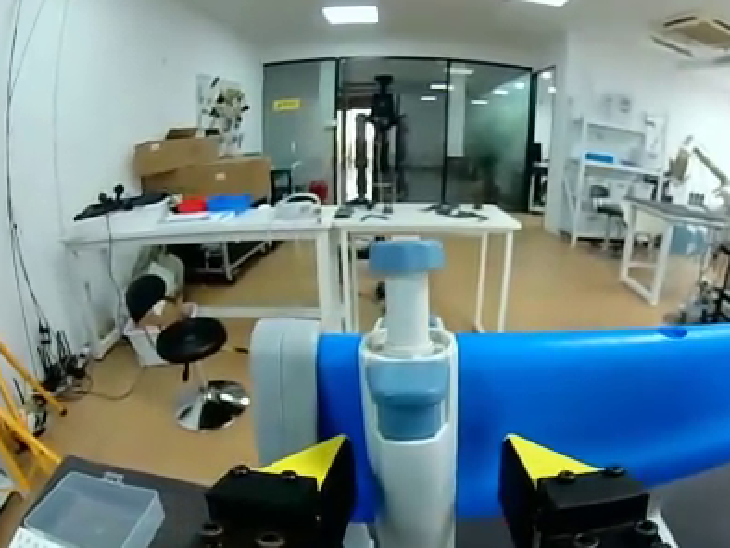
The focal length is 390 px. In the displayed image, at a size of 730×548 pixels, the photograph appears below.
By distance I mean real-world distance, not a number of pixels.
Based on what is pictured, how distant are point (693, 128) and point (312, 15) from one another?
4951mm

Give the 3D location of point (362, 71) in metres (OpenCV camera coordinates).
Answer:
(-0.128, -2.930, 5.172)

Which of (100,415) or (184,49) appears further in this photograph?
(184,49)

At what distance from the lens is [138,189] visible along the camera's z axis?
8.990ft

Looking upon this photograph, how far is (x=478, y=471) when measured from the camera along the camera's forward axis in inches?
4.63

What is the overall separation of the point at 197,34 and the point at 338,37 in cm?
232.0

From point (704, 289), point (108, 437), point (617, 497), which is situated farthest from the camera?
point (704, 289)

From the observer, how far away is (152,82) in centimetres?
271.5

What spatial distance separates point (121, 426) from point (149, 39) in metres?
2.907

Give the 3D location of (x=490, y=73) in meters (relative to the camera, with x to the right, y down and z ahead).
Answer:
(1.695, -2.939, 4.951)

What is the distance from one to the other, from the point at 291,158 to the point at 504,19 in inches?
138.15

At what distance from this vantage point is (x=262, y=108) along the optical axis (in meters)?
5.402

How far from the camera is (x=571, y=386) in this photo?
0.371ft

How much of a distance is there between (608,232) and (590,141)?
1.085 m

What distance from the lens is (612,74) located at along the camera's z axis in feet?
11.472

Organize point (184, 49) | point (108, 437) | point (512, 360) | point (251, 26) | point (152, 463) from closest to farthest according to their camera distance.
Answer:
point (512, 360) → point (152, 463) → point (108, 437) → point (184, 49) → point (251, 26)

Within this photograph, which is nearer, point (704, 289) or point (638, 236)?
point (704, 289)

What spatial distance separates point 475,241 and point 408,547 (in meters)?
4.150

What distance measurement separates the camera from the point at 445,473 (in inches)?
3.56

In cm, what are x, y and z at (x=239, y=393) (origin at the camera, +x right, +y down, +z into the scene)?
(-59.4, 54.2, 171.1)

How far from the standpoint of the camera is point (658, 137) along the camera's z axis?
11.668 feet

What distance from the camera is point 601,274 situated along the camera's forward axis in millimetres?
3037

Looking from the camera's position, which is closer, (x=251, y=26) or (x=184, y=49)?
(x=184, y=49)
